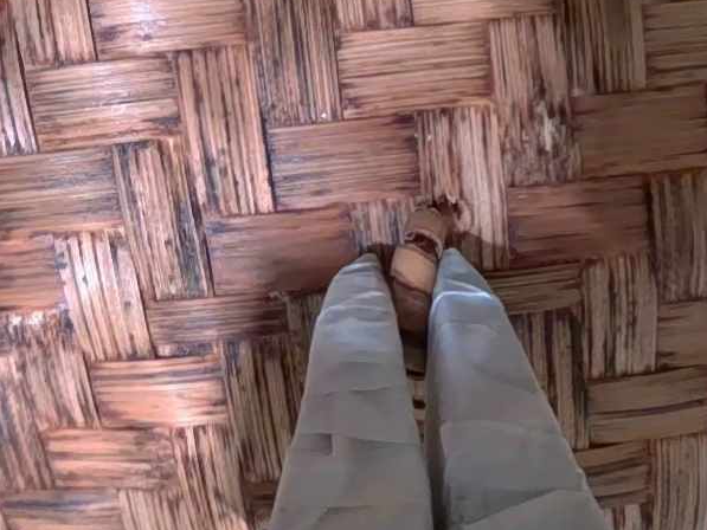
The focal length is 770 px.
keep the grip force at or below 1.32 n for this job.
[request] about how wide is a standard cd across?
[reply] about 12 cm
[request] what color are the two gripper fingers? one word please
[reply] gray
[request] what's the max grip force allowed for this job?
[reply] 1.32 n
[request] Can you tell how far the spot @ (172,148) is from the camera? I need it in inches. Round it. Just the number.
[reply] 5
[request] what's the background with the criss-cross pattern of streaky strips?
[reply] it's a woven surface that looks like bamboo or wood.
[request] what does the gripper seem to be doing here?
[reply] it seems to be picking up or putting down a small object held between its fingers.
